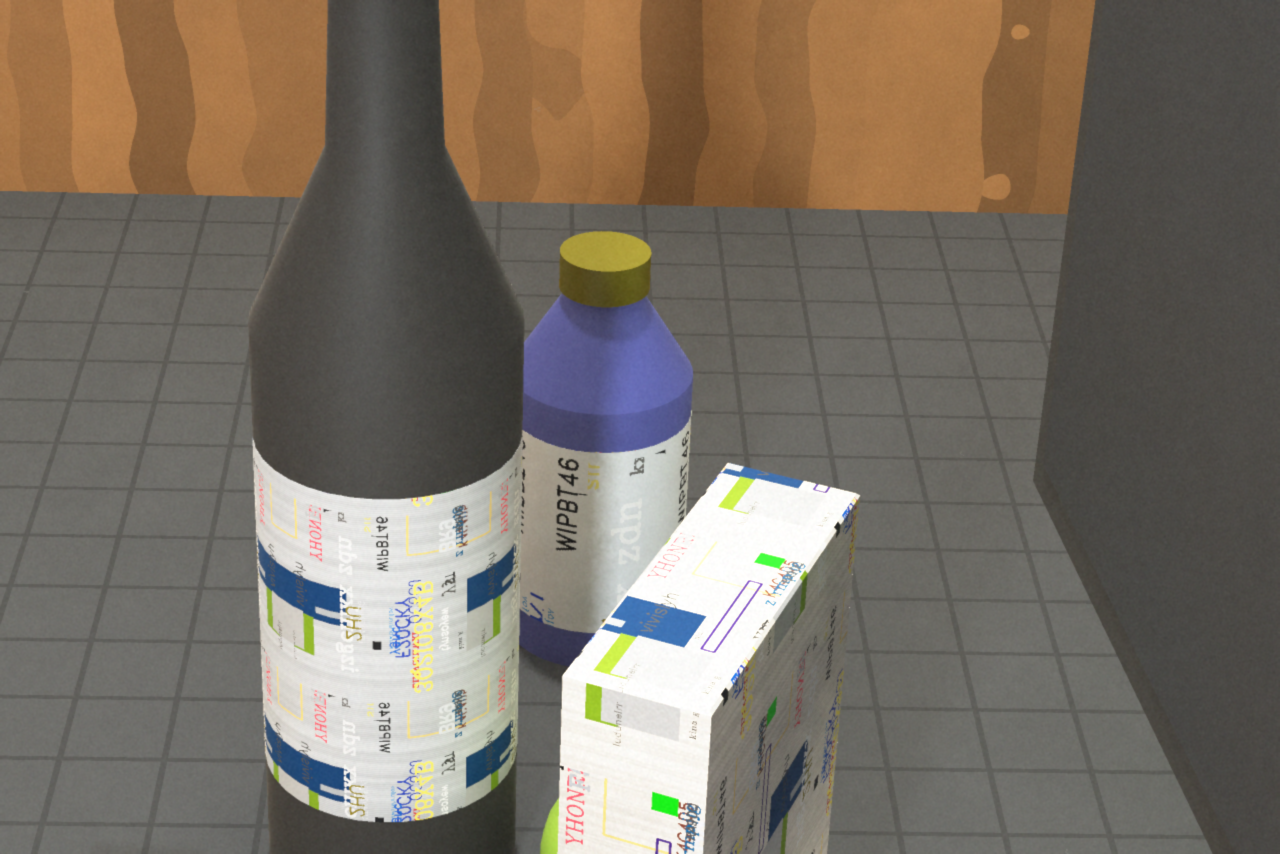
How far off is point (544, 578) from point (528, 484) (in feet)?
0.114

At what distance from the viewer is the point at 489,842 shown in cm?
79.4

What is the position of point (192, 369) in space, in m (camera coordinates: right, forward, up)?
(-0.184, 1.084, 0.024)

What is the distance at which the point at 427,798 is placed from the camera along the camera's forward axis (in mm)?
768

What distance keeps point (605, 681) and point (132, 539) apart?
17.13 inches

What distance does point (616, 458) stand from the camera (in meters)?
0.869

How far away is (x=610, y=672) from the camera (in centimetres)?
57.7

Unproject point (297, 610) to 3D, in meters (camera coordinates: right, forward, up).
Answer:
(-0.096, 0.742, -0.052)

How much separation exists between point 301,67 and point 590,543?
0.399 metres

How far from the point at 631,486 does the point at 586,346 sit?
5.0 centimetres

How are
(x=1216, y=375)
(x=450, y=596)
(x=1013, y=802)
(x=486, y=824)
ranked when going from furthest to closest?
1. (x=1013, y=802)
2. (x=486, y=824)
3. (x=450, y=596)
4. (x=1216, y=375)

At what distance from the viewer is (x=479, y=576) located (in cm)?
74.1

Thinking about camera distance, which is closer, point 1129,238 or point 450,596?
point 1129,238

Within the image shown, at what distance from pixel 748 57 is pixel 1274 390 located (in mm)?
647

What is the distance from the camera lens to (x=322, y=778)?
76.7cm

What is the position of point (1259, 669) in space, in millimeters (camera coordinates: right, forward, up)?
(140, 598, -55)

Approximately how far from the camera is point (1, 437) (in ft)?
3.382

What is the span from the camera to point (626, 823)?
58.9cm

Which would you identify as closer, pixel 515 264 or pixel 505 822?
pixel 505 822

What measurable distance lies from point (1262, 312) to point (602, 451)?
31.7 centimetres

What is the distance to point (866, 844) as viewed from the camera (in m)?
0.832

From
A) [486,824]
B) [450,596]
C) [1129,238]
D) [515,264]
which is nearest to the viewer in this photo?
[1129,238]

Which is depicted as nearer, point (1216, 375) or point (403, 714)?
point (1216, 375)
